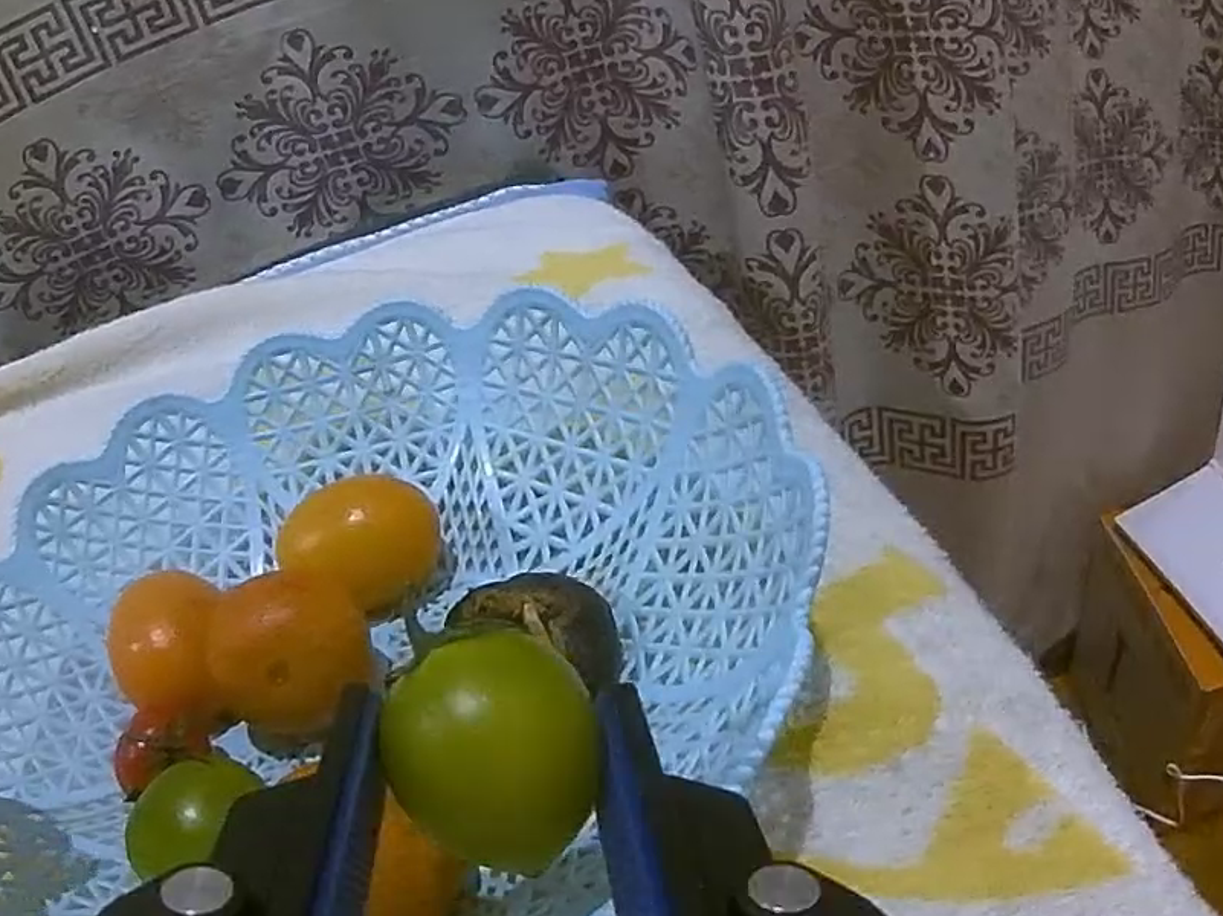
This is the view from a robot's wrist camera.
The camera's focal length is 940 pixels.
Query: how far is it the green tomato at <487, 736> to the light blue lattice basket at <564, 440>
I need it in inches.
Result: 5.9
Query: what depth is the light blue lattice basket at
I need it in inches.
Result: 9.8
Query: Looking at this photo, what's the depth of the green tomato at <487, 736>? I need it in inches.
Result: 4.2
